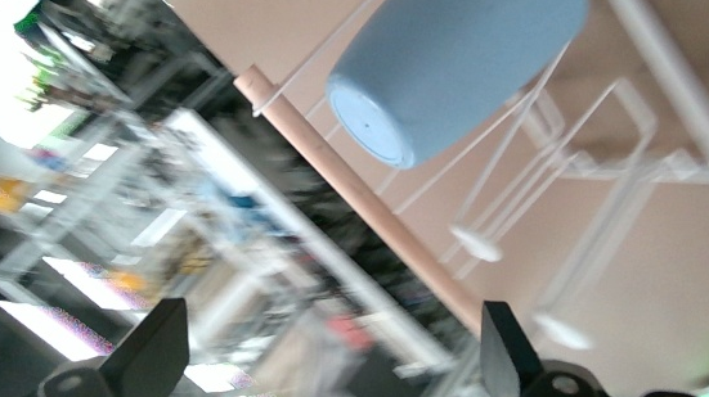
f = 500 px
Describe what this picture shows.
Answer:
A tilted, partly blurred view shows a blue cup on a white wire rack over a tan surface, with a gripper's dark fingers below and a cluttered room behind.
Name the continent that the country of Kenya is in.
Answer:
Kenya is in Africa.
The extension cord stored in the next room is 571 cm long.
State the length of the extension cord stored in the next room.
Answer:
571 cm
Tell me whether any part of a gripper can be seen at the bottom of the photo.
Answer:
Yes, two dark gripper fingers can be seen at the bottom.
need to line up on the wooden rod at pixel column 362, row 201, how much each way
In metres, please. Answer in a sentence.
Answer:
Move 0.008 meters right and 0.023 meters up.
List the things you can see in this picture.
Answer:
A blue cup, a white wire rack, a light wooden strip or table edge, dark gripper fingers and a blurry, cluttered background are in view.
